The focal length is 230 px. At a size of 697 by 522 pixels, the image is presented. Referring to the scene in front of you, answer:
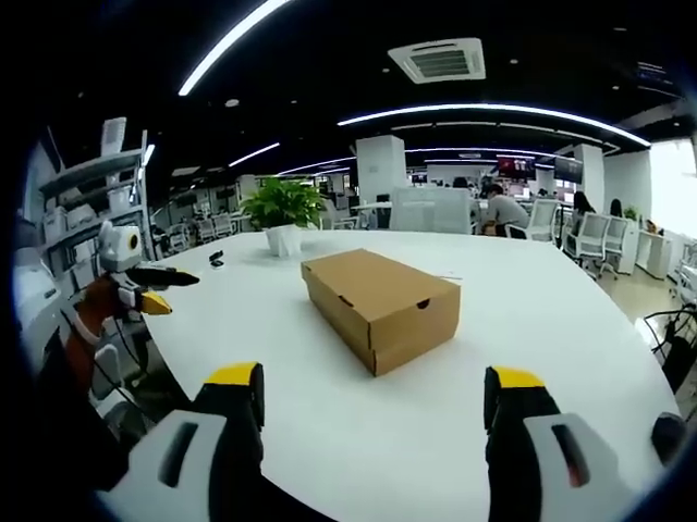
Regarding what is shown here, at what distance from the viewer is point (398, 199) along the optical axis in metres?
1.334

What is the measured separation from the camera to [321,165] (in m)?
5.695

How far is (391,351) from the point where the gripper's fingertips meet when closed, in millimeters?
156

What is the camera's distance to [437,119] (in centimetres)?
418.7

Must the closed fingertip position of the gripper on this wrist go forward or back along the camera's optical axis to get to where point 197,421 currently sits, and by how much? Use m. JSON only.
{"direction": "back", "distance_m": 0.078}

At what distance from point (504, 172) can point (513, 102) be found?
1.467 meters

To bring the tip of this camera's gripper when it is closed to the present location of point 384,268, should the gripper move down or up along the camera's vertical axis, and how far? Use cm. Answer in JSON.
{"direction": "up", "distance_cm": 5.1}

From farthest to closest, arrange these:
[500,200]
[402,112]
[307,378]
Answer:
[402,112] → [500,200] → [307,378]

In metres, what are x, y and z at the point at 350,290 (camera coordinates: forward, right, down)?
(0.334, -0.022, 0.037)

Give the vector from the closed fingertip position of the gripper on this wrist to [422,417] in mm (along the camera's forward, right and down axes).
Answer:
(84, 52, 115)

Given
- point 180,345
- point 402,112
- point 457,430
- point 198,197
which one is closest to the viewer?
point 457,430

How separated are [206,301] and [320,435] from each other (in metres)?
0.524

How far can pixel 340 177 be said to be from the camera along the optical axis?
228.25 inches

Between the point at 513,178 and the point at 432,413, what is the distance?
3677 mm

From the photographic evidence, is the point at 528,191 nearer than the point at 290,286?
No

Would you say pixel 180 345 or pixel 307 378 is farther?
pixel 180 345

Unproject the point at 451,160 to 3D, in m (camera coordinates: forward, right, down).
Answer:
(5.286, 2.253, -2.768)

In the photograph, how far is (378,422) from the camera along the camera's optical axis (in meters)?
0.211

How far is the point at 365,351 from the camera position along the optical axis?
11.06 inches

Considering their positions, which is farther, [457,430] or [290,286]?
[290,286]

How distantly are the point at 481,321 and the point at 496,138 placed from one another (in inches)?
245.91

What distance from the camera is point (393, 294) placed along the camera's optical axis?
309 mm

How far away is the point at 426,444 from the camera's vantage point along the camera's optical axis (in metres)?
0.175

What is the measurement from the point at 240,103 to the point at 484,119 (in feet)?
15.610

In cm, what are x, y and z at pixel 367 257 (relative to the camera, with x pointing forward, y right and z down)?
(49.3, 0.4, -1.8)

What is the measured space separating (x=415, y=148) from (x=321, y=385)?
623.9 centimetres

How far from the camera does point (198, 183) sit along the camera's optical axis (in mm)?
4904
